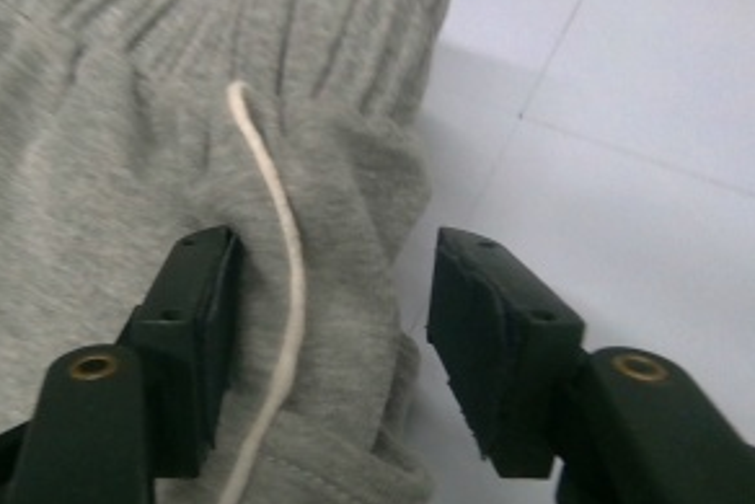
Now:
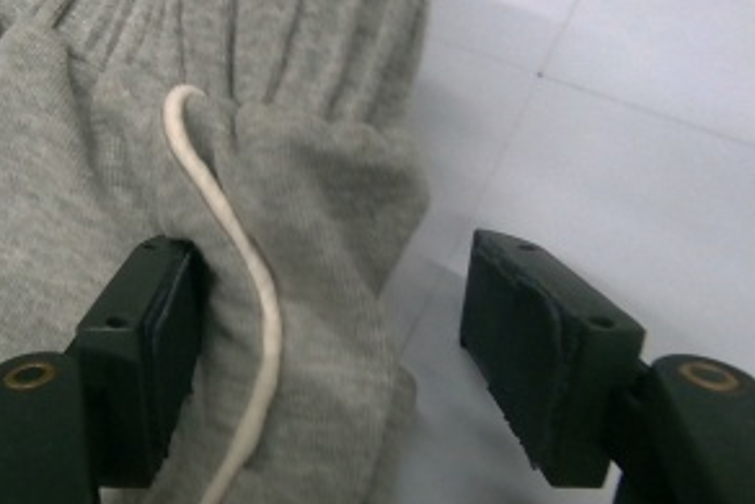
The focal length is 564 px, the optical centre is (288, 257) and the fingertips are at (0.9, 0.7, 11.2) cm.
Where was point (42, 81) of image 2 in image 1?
[112, 87]
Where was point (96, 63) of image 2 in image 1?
[157, 80]
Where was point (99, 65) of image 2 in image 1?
[159, 82]
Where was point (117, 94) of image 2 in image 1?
[174, 100]
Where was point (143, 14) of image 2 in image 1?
[202, 41]
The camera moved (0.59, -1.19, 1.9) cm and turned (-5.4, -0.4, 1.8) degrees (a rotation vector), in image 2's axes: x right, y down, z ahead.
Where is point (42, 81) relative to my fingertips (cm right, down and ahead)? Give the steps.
In image 1: (112, 87)
Lens distortion: small
Without the rotation = (112, 87) rotated by (5.4, 0.4, -1.8) degrees = (104, 33)
Parallax in x = 104 - 42 = 62 px
Pixels from centre = 104 - 288 = -184 px
Depth = (focal length × move right - pixels from centre × move ahead) / parallax = (564 × 0.59 - (-184) × 1.9) / 62 = (332.76 - (-349.6)) / 62 = 682.36 / 62 = 11.0 cm
Right of the camera = (x - centre x) × depth / focal length = (42 - 288) × 11.0 / 564 = -4.8 cm
Down from the camera = (y - centre y) × depth / focal length = (81 - 257) × 11.0 / 564 = -3.4 cm
Offset = (right, down, depth) - fingertips = (-4.8, -3.4, 11.0) - (0.9, 0.7, 11.2) = (-5.7, -4.1, -0.2) cm
Is that point where the fingertips would close? no
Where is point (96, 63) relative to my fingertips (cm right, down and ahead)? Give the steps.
In image 1: (157, 80)
Lens distortion: small
Without the rotation = (157, 80) rotated by (5.4, 0.4, -1.8) degrees = (150, 24)
Parallax in x = 150 - 96 = 54 px
Pixels from centre = 150 - 288 = -138 px
Depth = (focal length × move right - pixels from centre × move ahead) / parallax = (564 × 0.59 - (-138) × 1.9) / 54 = (332.76 - (-262.2)) / 54 = 594.96 / 54 = 11.0 cm
Right of the camera = (x - centre x) × depth / focal length = (96 - 288) × 11.0 / 564 = -3.7 cm
Down from the camera = (y - centre y) × depth / focal length = (63 - 257) × 11.0 / 564 = -3.8 cm
Offset = (right, down, depth) - fingertips = (-3.7, -3.8, 11.0) - (0.9, 0.7, 11.2) = (-4.6, -4.5, -0.2) cm
Is that point where the fingertips would close? no
